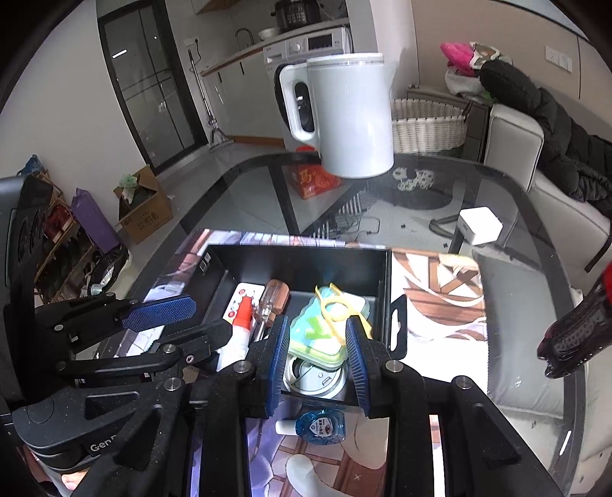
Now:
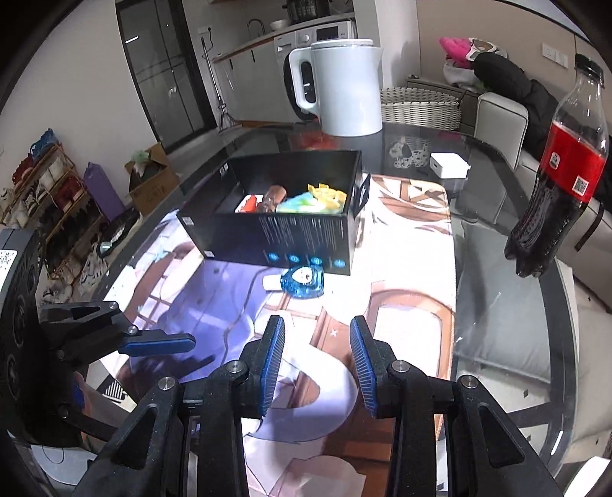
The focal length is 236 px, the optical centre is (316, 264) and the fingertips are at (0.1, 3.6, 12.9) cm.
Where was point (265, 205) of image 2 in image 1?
[264, 316]
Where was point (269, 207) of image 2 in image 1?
[268, 318]
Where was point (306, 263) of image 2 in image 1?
[324, 410]
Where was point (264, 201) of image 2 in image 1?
[262, 308]
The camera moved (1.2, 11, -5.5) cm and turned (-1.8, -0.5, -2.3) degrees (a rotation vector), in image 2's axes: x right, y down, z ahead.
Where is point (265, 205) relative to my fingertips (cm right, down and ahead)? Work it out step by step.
Match in image 1: (264, 316)
Lens distortion: small
Corrected for the turn = (264, 316) rotated by (1.8, 0.5, 2.3) degrees = (265, 306)
Disparity in y = 306 - 205 = 101 px
Pixels from centre = 306 - 264 = 42 px
Depth = (focal length × move down - pixels from centre × move ahead) / disparity = (236 × 11 - 42 × (-5.5)) / 101 = (2596 - (-231)) / 101 = 2827 / 101 = 28.0 cm
Right of the camera ≈ -6.4 cm
Down from the camera ≈ -7.3 cm
Offset = (right, down, depth) - fingertips = (-6.4, -7.3, 28.0) - (0.1, 3.6, 12.9) = (-6.5, -10.9, 15.1) cm
Between the fingers? no
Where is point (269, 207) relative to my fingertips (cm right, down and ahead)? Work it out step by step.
Match in image 1: (268, 318)
Lens distortion: small
Corrected for the turn = (268, 318) rotated by (1.8, 0.5, 2.3) degrees = (268, 308)
Disparity in y = 308 - 207 = 101 px
Pixels from centre = 308 - 264 = 44 px
Depth = (focal length × move down - pixels from centre × move ahead) / disparity = (236 × 11 - 44 × (-5.5)) / 101 = (2596 - (-242)) / 101 = 2838 / 101 = 28.1 cm
Right of the camera ≈ -5.9 cm
Down from the camera ≈ -7.1 cm
Offset = (right, down, depth) - fingertips = (-5.9, -7.1, 28.1) - (0.1, 3.6, 12.9) = (-6.0, -10.7, 15.2) cm
Between the fingers? no
